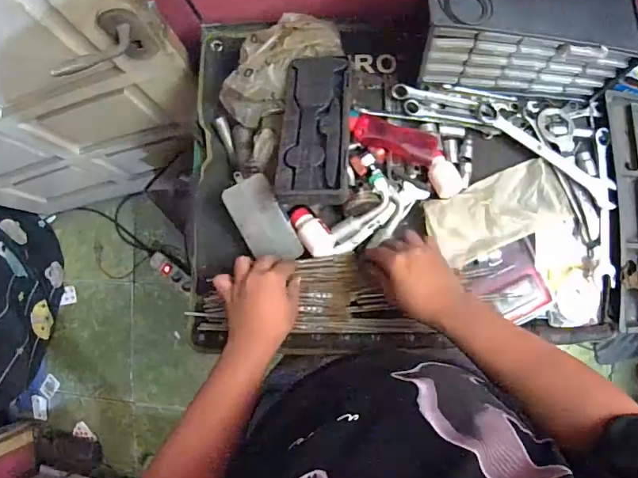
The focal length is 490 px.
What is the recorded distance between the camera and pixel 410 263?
0.563 meters

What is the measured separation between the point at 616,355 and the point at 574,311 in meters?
0.923

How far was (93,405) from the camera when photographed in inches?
57.94

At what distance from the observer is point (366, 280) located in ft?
2.251

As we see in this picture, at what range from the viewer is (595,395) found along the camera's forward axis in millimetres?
388

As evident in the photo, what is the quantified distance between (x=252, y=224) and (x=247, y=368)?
234 millimetres

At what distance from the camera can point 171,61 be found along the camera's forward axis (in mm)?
730

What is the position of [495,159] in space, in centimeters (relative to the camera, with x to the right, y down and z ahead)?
(26.2, -12.2, 69.0)

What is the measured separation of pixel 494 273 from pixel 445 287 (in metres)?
0.187

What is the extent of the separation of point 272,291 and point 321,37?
379 mm

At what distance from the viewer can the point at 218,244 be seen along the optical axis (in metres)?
0.690

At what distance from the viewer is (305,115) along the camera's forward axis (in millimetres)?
653

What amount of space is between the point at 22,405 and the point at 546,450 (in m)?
1.764

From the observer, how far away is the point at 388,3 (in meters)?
0.686

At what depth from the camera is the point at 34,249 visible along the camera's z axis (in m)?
1.355

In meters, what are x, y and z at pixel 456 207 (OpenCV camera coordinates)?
(0.193, -0.045, 0.668)

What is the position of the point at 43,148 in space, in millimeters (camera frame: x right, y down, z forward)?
(-643, -222, 1005)
